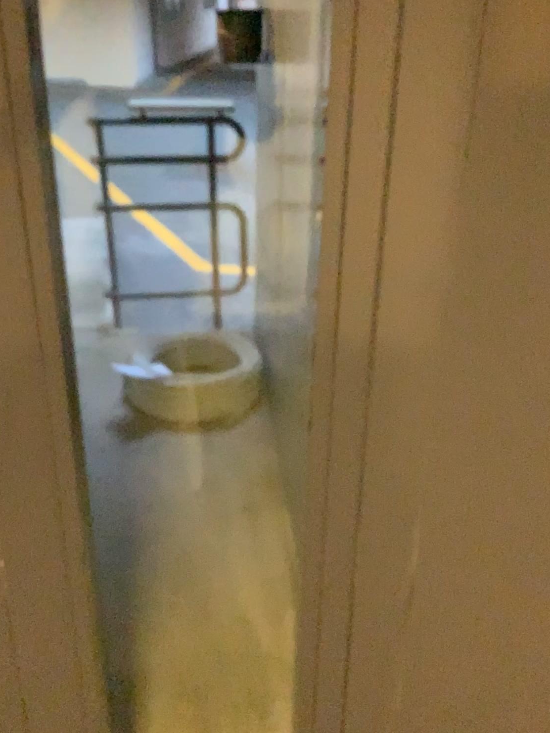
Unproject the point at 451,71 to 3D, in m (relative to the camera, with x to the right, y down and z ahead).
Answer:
(0.15, -0.26, 0.70)

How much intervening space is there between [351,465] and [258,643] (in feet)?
3.80

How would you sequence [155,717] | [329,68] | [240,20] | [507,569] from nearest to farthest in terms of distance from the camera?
[329,68] < [507,569] < [240,20] < [155,717]

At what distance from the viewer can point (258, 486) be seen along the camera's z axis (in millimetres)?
2438

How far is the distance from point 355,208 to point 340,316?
0.11m

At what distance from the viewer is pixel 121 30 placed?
188cm

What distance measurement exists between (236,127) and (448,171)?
1.13 m

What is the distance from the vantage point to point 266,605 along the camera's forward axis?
6.58ft

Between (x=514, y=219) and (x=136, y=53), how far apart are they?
1056 millimetres

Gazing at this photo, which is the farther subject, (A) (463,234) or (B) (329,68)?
(A) (463,234)

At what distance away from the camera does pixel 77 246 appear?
6.92 feet

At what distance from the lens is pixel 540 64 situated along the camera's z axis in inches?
27.6

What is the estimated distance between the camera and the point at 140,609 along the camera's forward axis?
1981 millimetres

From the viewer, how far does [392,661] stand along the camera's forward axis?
1027 mm

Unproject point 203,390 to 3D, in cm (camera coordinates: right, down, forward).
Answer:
(-20, 7, 229)

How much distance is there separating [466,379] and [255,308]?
1.79 m

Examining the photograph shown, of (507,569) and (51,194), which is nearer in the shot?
(51,194)

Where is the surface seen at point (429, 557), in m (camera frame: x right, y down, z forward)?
(0.18, 0.23, 0.95)

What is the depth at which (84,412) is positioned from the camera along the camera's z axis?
8.38 feet

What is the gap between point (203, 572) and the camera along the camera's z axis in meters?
2.11

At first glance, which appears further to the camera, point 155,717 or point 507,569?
point 155,717

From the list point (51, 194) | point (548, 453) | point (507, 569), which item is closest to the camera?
point (51, 194)

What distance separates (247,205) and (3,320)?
1541 mm
